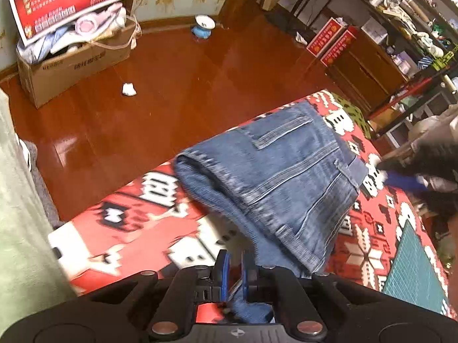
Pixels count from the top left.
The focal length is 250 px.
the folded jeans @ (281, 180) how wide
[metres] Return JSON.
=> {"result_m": 0.165}
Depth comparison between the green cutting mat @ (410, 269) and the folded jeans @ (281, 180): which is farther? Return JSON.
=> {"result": "green cutting mat"}
